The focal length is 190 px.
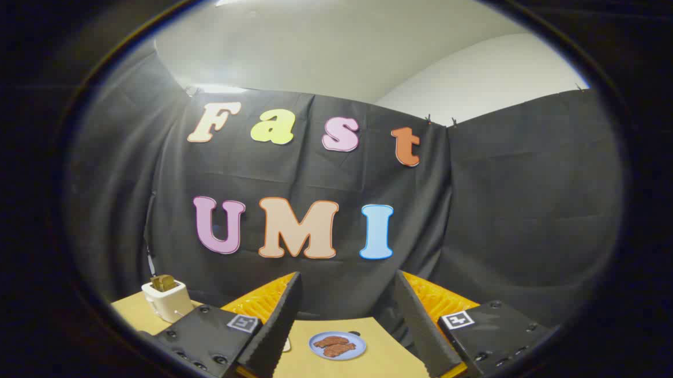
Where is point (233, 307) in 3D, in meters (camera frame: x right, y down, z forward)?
(-0.063, 0.077, 0.076)

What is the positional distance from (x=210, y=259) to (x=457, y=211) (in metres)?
1.362

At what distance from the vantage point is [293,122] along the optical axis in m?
0.975

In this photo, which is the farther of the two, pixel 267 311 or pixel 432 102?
pixel 432 102

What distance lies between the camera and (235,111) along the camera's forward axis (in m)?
0.951

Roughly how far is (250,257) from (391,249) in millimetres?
684

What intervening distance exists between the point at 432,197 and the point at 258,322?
105.7cm

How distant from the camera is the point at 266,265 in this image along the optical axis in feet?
2.493

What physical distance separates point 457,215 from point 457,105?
35.81 inches

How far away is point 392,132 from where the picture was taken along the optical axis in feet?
3.491

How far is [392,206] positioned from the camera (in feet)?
3.073

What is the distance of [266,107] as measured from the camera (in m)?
0.986

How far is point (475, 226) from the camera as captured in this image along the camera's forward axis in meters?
0.777

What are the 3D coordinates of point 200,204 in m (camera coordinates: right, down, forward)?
(-0.699, 0.074, 0.788)

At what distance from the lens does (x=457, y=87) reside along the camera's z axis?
102.1 centimetres

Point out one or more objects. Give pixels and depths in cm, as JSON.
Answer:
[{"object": "square black-and-white markers", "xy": [458, 319], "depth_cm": 5.2}]

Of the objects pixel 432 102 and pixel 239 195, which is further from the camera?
pixel 432 102

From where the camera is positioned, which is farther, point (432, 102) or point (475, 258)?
point (432, 102)
